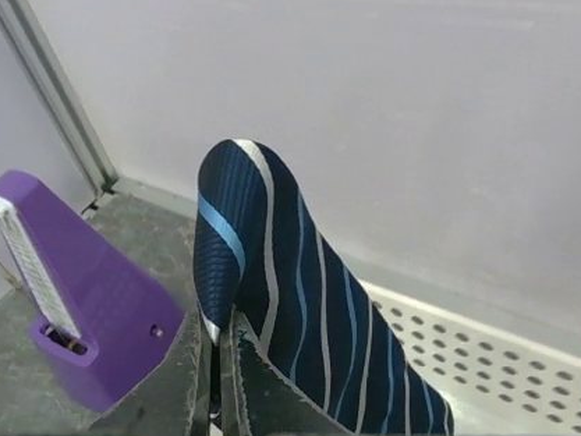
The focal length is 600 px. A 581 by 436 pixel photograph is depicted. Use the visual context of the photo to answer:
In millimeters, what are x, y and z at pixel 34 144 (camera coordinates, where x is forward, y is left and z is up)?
(669, 294, 85)

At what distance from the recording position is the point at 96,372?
43.8cm

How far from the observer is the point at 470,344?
391 millimetres

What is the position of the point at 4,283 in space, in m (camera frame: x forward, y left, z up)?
(0.617, 0.308, -0.070)

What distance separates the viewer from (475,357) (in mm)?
395

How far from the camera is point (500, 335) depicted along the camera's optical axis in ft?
1.220

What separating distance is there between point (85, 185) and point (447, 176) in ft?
1.570

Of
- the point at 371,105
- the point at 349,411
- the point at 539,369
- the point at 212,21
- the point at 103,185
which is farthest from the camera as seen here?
the point at 103,185

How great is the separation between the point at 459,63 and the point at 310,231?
0.247 m

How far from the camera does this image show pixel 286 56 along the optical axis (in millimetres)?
446

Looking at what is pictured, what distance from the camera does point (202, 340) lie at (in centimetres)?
11.9

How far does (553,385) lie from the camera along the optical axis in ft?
1.204

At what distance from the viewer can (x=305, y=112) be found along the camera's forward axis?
476 millimetres

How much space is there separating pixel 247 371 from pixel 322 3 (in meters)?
0.339

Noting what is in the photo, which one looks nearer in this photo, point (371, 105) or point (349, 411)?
point (349, 411)

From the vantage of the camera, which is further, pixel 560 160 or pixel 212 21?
pixel 212 21

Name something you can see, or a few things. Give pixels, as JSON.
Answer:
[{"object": "tie", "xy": [291, 298]}]

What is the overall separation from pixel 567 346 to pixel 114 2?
0.456 meters
